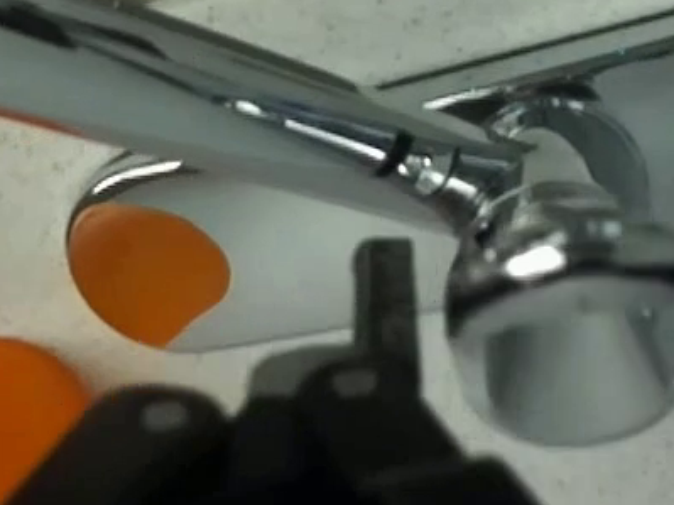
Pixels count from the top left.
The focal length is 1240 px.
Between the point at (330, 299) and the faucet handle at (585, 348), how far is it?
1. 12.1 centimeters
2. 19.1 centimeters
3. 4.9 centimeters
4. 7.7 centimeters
1
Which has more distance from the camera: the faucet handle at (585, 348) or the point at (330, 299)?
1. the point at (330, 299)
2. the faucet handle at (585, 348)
1
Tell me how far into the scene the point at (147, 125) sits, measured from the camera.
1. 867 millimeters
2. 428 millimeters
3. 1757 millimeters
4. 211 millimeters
4
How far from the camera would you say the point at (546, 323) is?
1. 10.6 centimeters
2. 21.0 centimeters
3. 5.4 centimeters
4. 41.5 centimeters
2
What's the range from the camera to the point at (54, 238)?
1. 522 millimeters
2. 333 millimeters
2
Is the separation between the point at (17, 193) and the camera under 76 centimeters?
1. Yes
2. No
1
